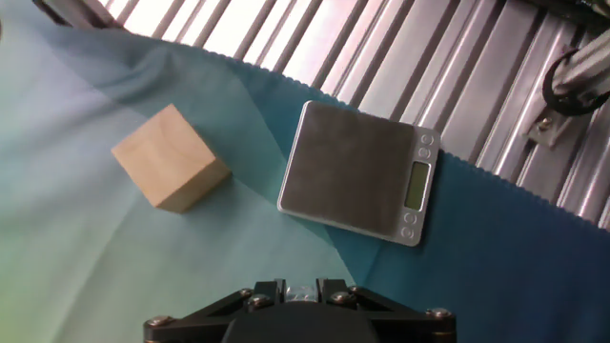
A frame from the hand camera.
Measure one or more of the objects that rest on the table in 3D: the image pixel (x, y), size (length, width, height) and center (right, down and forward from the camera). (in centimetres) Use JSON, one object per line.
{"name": "wooden cube", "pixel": [165, 156], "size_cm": [6.5, 6.0, 5.9], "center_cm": [-10.7, -0.5, 36.5]}

